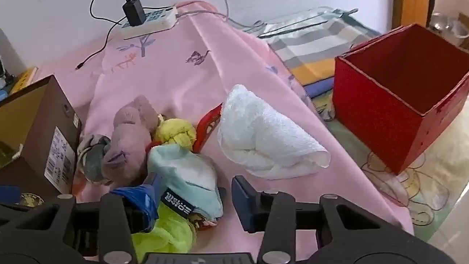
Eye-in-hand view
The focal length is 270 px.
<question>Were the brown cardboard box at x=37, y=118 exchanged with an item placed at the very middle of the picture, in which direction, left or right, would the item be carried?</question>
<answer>Left</answer>
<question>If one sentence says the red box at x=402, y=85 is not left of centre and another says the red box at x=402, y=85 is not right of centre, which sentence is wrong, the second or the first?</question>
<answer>The second</answer>
